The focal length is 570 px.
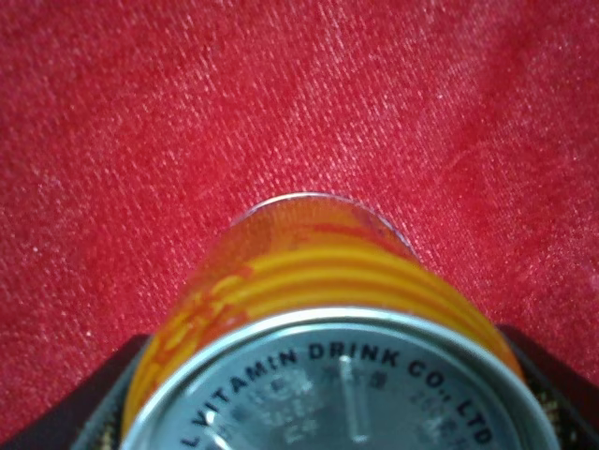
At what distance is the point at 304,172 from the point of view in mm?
155

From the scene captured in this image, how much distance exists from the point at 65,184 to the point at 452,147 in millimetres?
104

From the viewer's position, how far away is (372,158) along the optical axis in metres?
0.155

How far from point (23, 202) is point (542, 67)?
5.61 inches

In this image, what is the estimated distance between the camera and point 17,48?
14.7 cm

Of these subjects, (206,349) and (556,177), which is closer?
(206,349)

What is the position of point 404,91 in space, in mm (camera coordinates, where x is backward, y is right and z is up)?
(-152, 27, 36)

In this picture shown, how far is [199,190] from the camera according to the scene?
155 millimetres

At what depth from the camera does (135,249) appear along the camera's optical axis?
157mm

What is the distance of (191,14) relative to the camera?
147mm

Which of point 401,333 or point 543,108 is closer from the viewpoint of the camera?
point 401,333

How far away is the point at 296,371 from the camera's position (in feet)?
0.241

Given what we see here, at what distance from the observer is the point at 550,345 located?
0.167 meters

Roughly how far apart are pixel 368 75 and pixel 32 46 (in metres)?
0.086

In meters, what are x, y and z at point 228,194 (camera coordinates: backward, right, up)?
(-0.155, -0.020, 0.008)

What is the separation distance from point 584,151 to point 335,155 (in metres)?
0.068

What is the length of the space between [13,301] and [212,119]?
75 millimetres

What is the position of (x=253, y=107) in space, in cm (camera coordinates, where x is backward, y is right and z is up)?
(-15.1, -1.3, 3.1)

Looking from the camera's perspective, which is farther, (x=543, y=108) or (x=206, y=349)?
(x=543, y=108)

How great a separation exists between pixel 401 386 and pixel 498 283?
98 millimetres

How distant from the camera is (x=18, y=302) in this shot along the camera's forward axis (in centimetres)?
15.9
